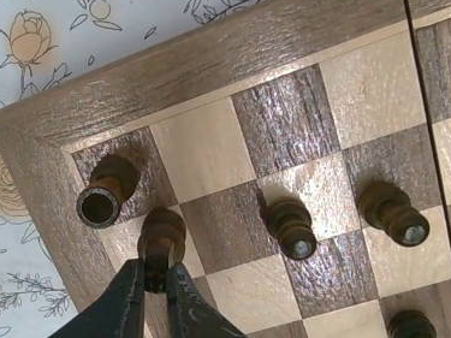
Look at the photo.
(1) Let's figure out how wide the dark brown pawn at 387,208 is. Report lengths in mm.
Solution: Approx. 14 mm.
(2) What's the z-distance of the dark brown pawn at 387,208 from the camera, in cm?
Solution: Approx. 15.1 cm.
